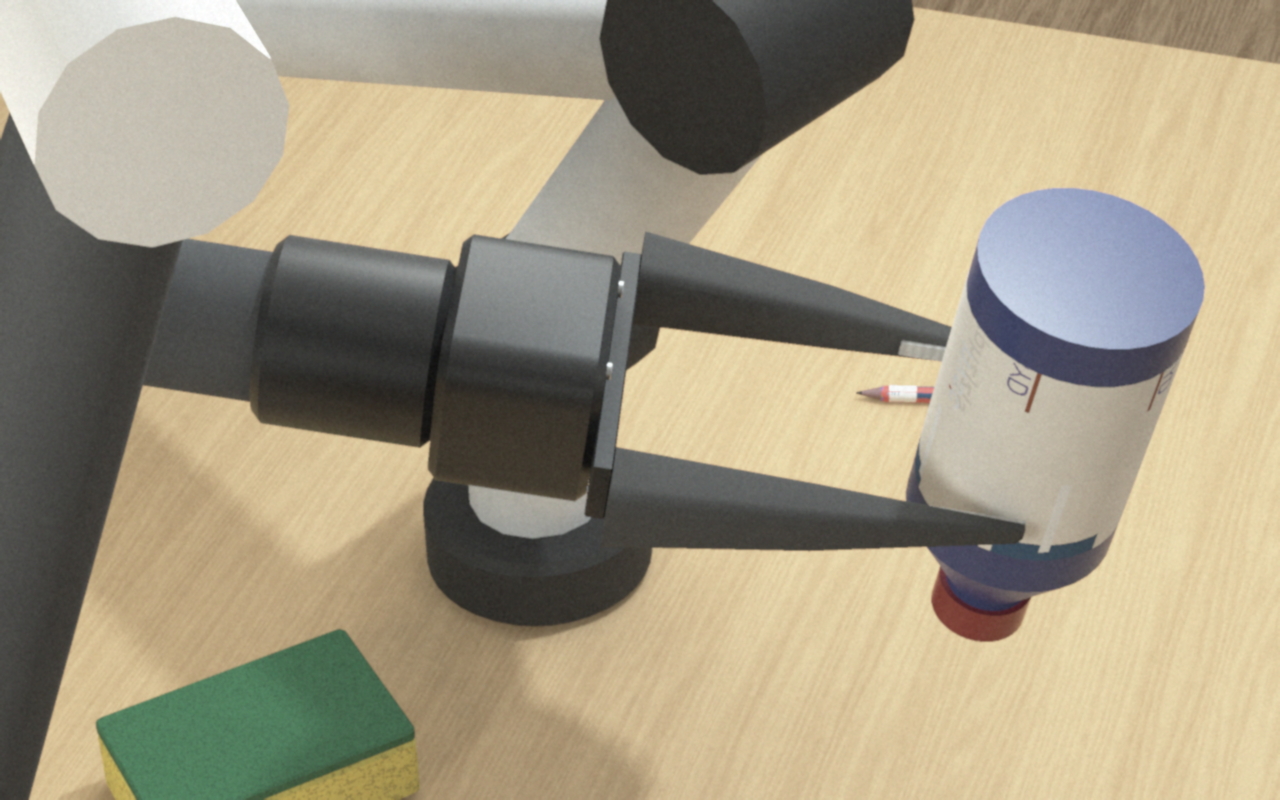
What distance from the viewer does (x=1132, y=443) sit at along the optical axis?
31.46 inches

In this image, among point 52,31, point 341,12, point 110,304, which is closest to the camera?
point 52,31

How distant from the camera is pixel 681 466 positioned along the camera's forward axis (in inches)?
31.48

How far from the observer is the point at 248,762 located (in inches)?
42.36

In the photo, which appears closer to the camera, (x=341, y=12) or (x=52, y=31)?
(x=52, y=31)

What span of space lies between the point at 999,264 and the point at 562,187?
0.30 meters

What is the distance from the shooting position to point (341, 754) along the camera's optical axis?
3.538ft

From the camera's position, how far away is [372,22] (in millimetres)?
1080

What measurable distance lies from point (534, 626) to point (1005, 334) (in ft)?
1.47

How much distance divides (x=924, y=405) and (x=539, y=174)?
0.27 meters

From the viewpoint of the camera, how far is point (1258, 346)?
4.373 feet

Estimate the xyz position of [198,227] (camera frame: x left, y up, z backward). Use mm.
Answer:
(101, 39, -644)

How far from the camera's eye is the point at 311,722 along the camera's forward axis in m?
1.09

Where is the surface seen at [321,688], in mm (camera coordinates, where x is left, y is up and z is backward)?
(125, -113, -1108)

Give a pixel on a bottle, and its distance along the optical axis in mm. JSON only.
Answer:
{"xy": [1050, 393], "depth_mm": 777}

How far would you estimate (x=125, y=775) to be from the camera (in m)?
1.07

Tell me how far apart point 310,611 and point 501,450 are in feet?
1.32

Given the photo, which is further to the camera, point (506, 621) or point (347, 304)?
point (506, 621)
